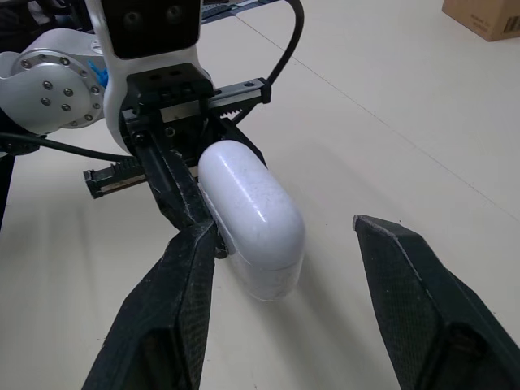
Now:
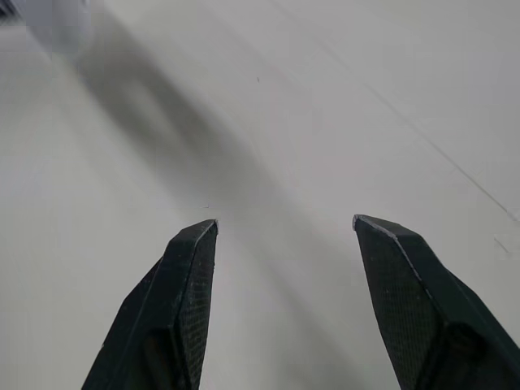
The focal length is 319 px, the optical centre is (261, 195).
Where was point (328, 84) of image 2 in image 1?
[471, 226]
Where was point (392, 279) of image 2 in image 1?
on the gripper
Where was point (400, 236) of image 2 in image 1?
on the gripper
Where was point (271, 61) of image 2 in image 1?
[401, 196]
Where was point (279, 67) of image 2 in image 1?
[411, 203]
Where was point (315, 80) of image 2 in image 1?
[455, 220]
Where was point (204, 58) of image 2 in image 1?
[328, 191]
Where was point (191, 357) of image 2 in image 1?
on the gripper
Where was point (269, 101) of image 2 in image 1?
hidden
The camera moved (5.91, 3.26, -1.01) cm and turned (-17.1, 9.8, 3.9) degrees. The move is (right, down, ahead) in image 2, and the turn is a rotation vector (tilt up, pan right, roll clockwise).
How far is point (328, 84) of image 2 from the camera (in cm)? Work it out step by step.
Match in image 1: (471, 226)
Lens distortion: small
Without the rotation = (471, 226) rotated by (17.1, -9.8, -3.9) degrees = (402, 119)
Disparity in x = 402 - 328 = 74 px
Pixels from centre = 402 - 261 = 141 px
Depth = (focal length * move right - pixels from centre * move ahead) / disparity = (319 * 5.91 - 141 * (-1.01)) / 74 = (1885.29 - (-142.41)) / 74 = 2027.7 / 74 = 27.4 cm
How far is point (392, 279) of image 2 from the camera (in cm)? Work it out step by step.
Match in image 1: it moves with the camera, so can't triangulate
Depth: about 7.5 cm
